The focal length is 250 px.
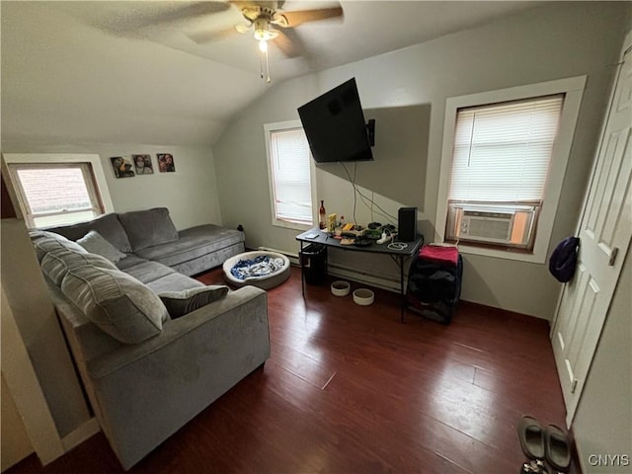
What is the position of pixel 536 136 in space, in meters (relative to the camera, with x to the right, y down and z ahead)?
(1.75, -0.80, 2.01)

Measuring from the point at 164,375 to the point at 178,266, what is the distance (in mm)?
2214

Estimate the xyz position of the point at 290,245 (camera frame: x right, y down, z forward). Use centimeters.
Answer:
(-38, 13, 381)

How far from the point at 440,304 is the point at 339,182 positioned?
5.59 ft

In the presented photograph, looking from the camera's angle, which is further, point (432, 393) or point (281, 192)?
point (281, 192)

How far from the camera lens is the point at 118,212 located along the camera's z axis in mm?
3428

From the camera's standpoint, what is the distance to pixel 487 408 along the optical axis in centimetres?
154

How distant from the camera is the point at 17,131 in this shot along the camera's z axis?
2521 millimetres

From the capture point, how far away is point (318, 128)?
261 centimetres

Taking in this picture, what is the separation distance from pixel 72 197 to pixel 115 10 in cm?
242

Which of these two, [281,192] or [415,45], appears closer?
[415,45]

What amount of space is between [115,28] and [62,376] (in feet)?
7.63

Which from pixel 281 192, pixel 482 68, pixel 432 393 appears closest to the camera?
pixel 432 393

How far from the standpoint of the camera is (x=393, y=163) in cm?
263

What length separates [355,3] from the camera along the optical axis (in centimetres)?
172

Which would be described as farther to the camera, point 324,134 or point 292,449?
point 324,134

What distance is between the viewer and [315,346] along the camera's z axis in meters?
2.12

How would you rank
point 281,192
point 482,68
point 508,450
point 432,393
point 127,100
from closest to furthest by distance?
point 508,450
point 432,393
point 482,68
point 127,100
point 281,192

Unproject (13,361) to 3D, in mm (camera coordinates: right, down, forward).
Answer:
(-1381, 570, 1156)

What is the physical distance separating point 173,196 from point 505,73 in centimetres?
429

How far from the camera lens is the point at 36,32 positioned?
1738mm

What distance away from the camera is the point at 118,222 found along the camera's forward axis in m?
3.22

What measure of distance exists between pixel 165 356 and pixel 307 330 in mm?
1276
